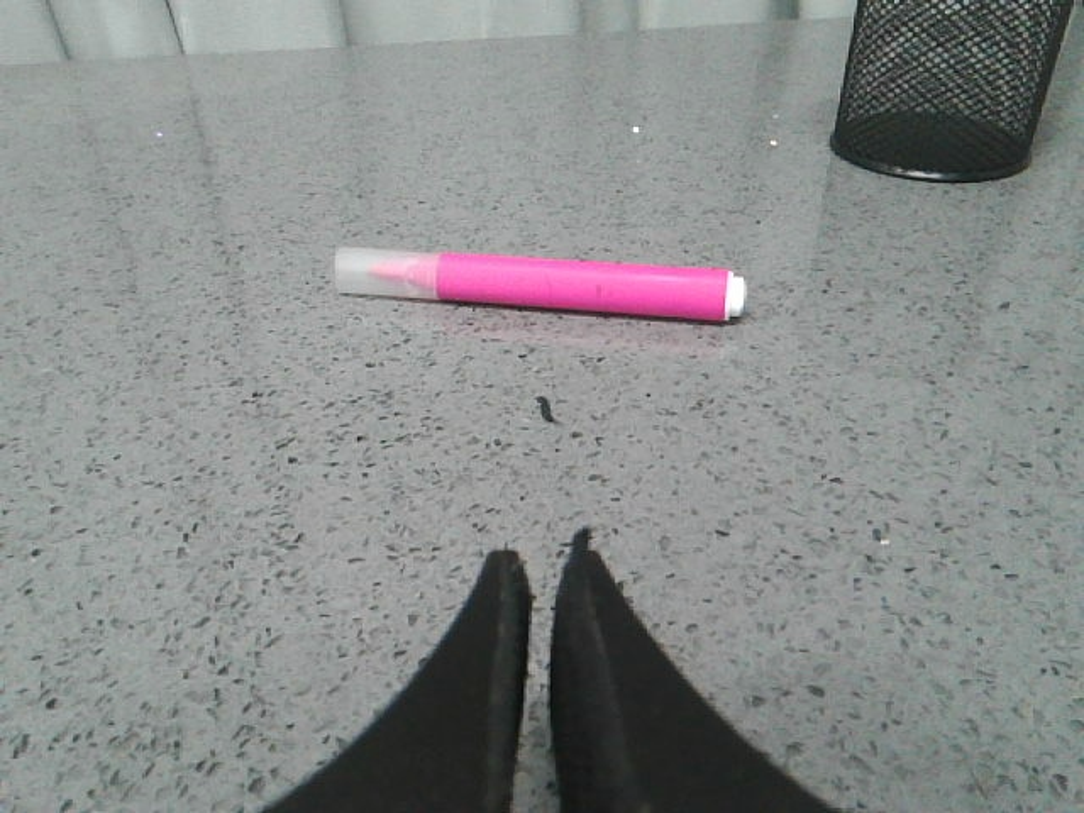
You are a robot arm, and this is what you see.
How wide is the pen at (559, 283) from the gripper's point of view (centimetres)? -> 1.6 centimetres
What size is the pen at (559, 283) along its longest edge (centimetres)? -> 13.5 centimetres
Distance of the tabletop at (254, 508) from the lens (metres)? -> 0.199 metres
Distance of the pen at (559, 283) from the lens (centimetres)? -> 26.0 centimetres
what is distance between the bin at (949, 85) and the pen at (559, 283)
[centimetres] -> 19.4 centimetres
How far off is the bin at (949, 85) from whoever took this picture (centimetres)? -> 33.6 centimetres
